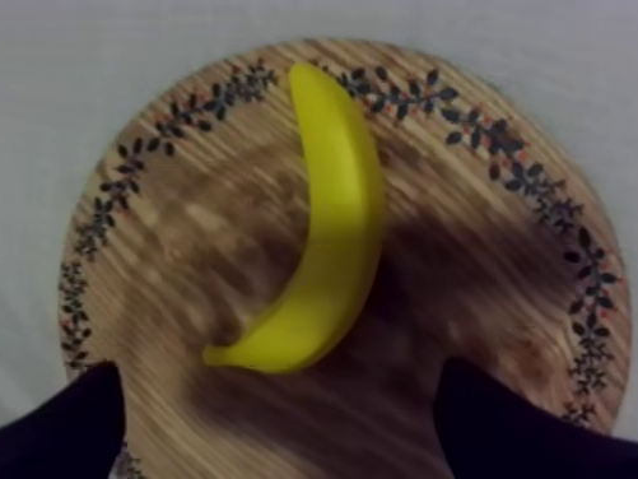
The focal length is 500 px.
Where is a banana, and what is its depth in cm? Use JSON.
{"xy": [333, 217], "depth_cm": 21.8}
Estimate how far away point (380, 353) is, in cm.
24.4
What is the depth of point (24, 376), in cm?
35.2
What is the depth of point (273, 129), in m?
0.25
